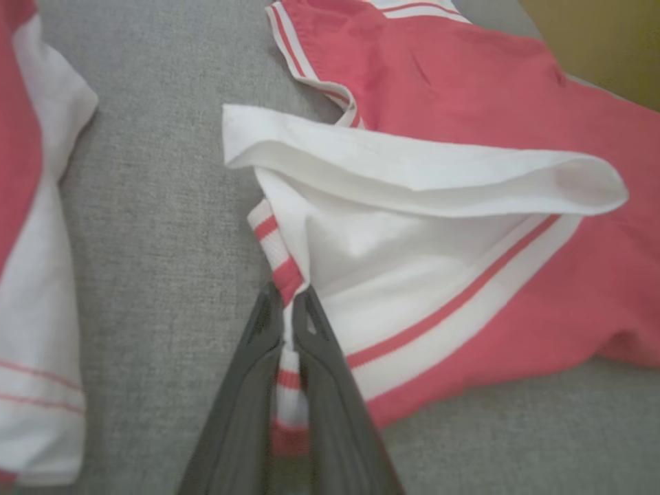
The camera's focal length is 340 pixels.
Question: I want to know how far the surface at (157, 40) is from the camera. Answer in cm.
Answer: 14.9 centimetres

Question: Q: distance between the surface at (489, 422) and the surface at (234, 405), in cm?
Answer: 9.0 centimetres

Question: quick q: the surface at (353, 96) farther from cam than the surface at (234, 405)?
Answer: yes

Question: Which is closer to where the photo was taken from, the surface at (489, 422) or the surface at (73, 365)?
Answer: the surface at (73, 365)

Question: What's the straight distance from the surface at (146, 461) over to the surface at (353, 96), in cm?
Answer: 15.2 centimetres

Question: Distance from camera to the surface at (357, 246): does it exceed 20 centimetres?
Answer: no

Question: Depth estimate for the surface at (146, 461), please. Answer in cm.
Answer: 7.3 centimetres

